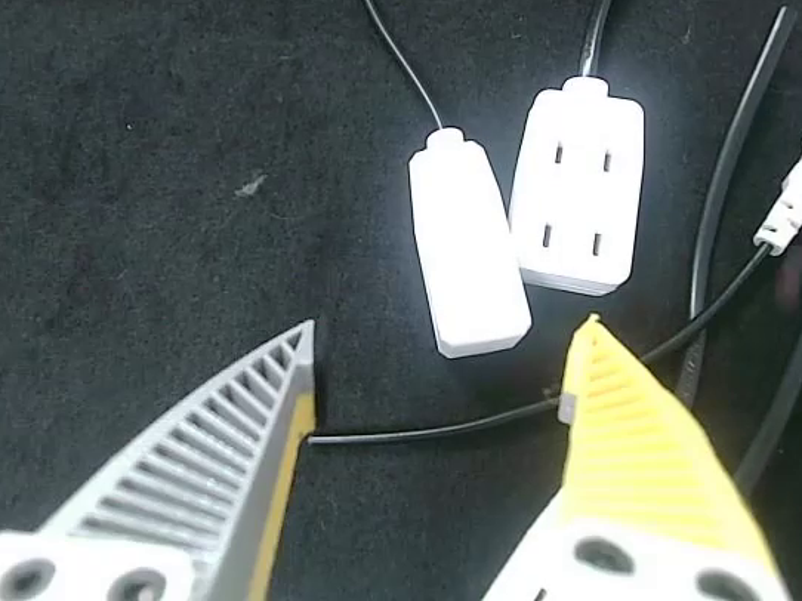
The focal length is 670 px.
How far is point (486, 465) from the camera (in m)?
0.16
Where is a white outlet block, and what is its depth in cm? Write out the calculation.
Pixel: (577, 178)
Endpoints: (564, 289), (589, 77)
Apparent size = sqrt((589 - 564)**2 + (289 - 77)**2) = 213 px
Actual size ~ 5.5 cm
Depth = focal length * actual size / apparent size = 670 * 5.5 / 213 = 17.3 cm
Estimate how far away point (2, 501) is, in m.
0.17
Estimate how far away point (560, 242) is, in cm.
15.8
